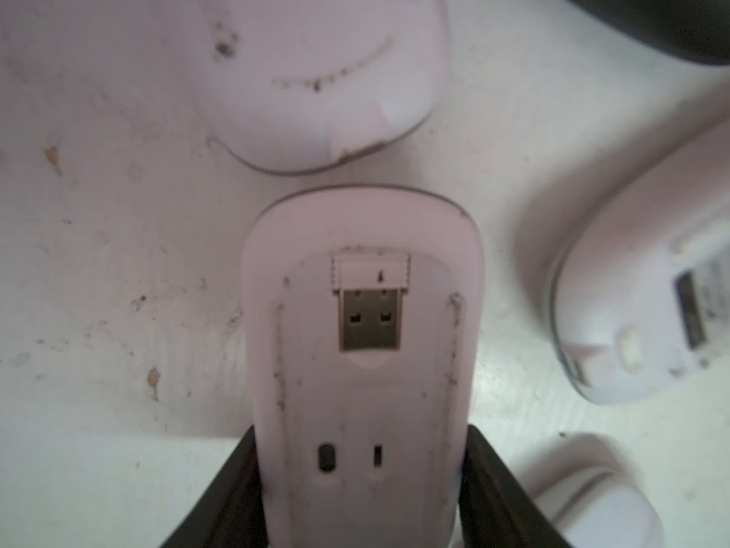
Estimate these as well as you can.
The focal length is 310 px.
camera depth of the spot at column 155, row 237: 8.7 centimetres
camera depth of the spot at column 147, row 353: 9.6 centimetres
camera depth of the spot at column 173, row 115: 7.9 centimetres
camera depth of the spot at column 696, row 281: 7.3 centimetres
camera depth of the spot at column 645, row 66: 8.0 centimetres
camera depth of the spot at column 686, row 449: 12.1 centimetres
